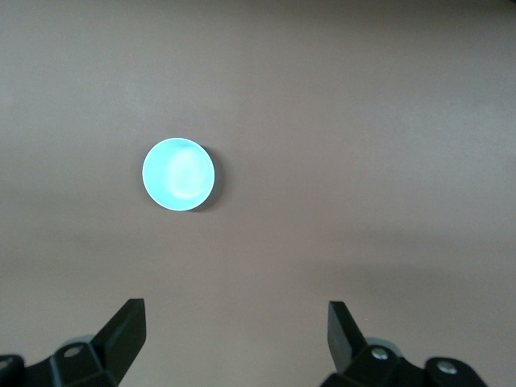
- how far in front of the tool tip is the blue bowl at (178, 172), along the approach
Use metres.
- 0.396 m
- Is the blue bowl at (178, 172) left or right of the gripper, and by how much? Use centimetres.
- 12.9 cm left
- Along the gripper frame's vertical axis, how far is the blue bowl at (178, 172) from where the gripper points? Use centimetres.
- 5.3 cm up
